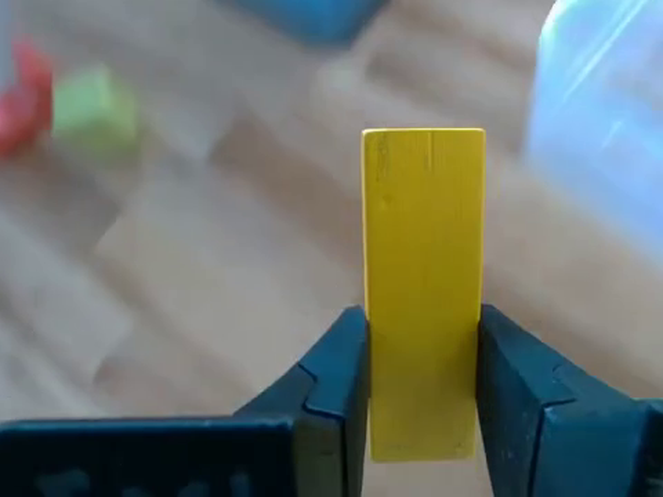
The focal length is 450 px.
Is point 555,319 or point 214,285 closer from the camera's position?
point 555,319

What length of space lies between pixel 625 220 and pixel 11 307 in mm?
325

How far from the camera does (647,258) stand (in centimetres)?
20.0

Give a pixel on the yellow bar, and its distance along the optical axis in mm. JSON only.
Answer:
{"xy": [423, 283], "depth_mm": 92}

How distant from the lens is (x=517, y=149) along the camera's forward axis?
0.752 ft

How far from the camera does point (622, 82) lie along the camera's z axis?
228 mm

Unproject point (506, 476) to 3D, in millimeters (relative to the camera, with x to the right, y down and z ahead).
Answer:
(29, 38, 71)

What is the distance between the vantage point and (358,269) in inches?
8.94

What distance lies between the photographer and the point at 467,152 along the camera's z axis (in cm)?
8.8

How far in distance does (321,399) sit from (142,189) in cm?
23.5

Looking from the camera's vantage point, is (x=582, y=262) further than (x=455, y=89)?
No

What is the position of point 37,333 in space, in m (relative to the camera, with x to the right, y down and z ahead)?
(-0.154, 0.045, 0.250)

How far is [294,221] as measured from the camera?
0.794 feet

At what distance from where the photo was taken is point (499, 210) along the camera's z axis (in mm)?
222

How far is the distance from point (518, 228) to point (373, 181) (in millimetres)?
153

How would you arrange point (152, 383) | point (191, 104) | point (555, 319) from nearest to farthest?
1. point (555, 319)
2. point (152, 383)
3. point (191, 104)

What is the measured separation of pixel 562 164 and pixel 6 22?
1.230 feet

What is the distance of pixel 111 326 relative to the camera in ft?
0.799
